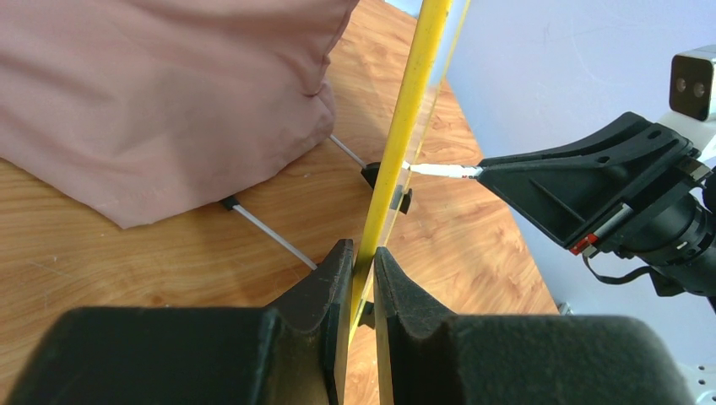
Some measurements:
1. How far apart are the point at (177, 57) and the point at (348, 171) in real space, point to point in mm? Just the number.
205
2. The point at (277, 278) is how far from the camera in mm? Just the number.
285
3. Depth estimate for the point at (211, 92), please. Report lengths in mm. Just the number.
262
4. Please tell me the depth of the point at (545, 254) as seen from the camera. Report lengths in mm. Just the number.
789
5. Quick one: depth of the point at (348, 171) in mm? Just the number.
405
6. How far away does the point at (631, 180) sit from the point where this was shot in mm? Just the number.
238
